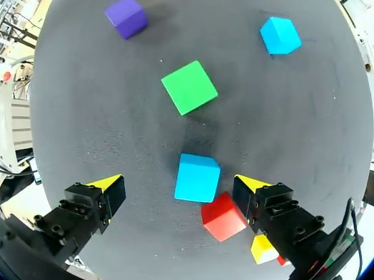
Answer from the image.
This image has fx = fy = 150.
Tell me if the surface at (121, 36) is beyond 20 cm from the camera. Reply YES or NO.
NO
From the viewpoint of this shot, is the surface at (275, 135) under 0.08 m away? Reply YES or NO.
NO
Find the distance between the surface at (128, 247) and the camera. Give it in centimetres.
15 cm
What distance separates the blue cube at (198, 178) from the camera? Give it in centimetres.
10 cm
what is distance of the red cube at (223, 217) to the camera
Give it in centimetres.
11 cm
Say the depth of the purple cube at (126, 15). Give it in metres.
0.09 m
